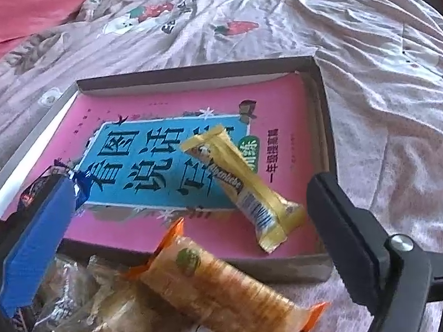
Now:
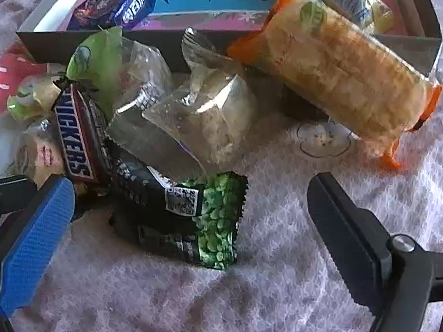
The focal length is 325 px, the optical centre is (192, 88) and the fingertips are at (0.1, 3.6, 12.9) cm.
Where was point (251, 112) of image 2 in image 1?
[149, 320]
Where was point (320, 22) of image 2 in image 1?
[194, 266]
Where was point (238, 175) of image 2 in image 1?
out of view
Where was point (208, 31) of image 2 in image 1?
[115, 250]
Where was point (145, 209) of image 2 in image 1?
out of view
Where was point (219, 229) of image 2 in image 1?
out of view
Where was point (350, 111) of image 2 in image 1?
out of view
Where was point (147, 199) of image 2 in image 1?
out of view
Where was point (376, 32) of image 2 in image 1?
[271, 245]
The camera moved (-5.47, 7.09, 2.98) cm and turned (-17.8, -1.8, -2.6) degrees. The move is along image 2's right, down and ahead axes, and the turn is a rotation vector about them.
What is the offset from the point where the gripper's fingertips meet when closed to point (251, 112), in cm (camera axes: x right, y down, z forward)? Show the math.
Same point in image 1: (149, 320)
Lens distortion: too large to triangulate
Depth ≈ 16.1 cm
Right of the camera = (x − centre x) × depth / focal length = (251 − 192) × 16.1 / 325 = 2.9 cm
Down from the camera = (y − centre y) × depth / focal length = (112 − 88) × 16.1 / 325 = 1.2 cm
From the fingertips = (right, down, depth) − fingertips = (2.9, 1.2, 16.1) − (0.1, 3.6, 12.9) = (2.8, -2.4, 3.2) cm
Is that point where the fingertips would close? no
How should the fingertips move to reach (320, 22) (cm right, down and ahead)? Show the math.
Same point in image 1: (194, 266)
Lens distortion: too large to triangulate
Depth ≈ 13.7 cm
Right of the camera ≈ 5.8 cm
Down from the camera ≈ -3.0 cm
From the fingertips = (right, down, depth) − fingertips = (5.8, -3.0, 13.7) − (0.1, 3.6, 12.9) = (5.7, -6.6, 0.8) cm
Is that point where the fingertips would close? no
